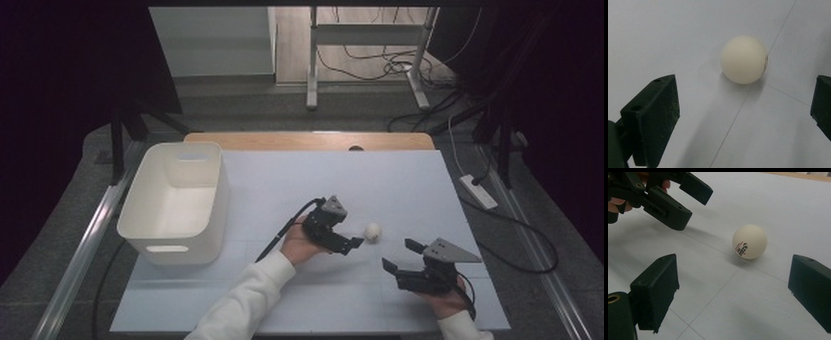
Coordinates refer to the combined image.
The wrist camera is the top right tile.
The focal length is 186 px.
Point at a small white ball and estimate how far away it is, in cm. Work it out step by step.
Location: (743, 59)
Opposite edges: (744, 35), (744, 83)
Span in pixels = 83 - 35 = 48 px
Physical span ≈ 3.8 cm
Distance = focal length * physical span / span in pixels = 186 * 3.8 / 48 = 14.7 cm
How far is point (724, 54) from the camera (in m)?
0.148
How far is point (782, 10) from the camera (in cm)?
24.7
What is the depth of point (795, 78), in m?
0.188
